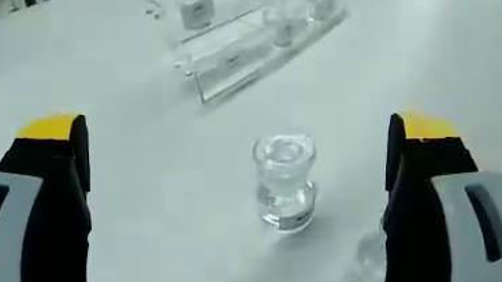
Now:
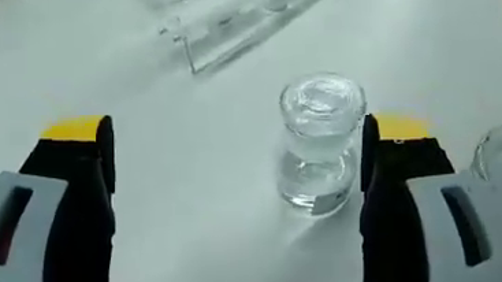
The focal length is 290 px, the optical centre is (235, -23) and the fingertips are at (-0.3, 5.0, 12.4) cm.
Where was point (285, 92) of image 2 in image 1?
[257, 146]
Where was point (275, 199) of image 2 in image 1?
[256, 216]
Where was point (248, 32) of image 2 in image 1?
[256, 64]
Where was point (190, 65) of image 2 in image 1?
[200, 94]
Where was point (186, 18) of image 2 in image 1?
[197, 55]
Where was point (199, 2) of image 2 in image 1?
[209, 39]
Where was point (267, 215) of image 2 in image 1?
[250, 230]
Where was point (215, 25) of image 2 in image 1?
[223, 62]
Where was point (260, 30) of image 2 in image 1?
[268, 63]
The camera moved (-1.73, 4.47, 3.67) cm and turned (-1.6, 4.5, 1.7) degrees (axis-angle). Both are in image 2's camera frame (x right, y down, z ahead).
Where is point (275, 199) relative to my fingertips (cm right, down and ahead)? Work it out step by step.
In image 1: (256, 216)
Lens distortion: significant, but it mostly cancels in the depth
Without the rotation = (256, 216) rotated by (1.6, -4.5, -1.7) degrees = (240, 202)
Parallax in x = 240 - 275 = -35 px
Pixels from centre = 240 - 235 = 5 px
Depth = (focal length × move right - pixels from centre × move ahead) / parallax = (290 × (-1.73) - 5 × 3.67) / (-35) = (-501.7 - 18.35) / (-35) = -520.05 / (-35) = 14.9 cm
Right of the camera ≈ 2.6 cm
Down from the camera ≈ 14.6 cm
Offset = (right, down, depth) - fingertips = (2.6, 14.6, 14.9) - (-0.3, 5.0, 12.4) = (2.9, 9.6, 2.5) cm
Between the fingers? no
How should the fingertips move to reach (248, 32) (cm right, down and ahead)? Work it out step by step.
In image 1: (256, 64)
Lens distortion: too large to triangulate
Depth ≈ 34.8 cm
Right of the camera = (x - centre x) × depth / focal length = (248 - 235) × 34.8 / 290 = 1.6 cm
Down from the camera = (y - centre y) × depth / focal length = (32 - (-23)) × 34.8 / 290 = 6.6 cm
Offset = (right, down, depth) - fingertips = (1.6, 6.6, 34.8) - (-0.3, 5.0, 12.4) = (1.9, 1.6, 22.4) cm
Between the fingers? no
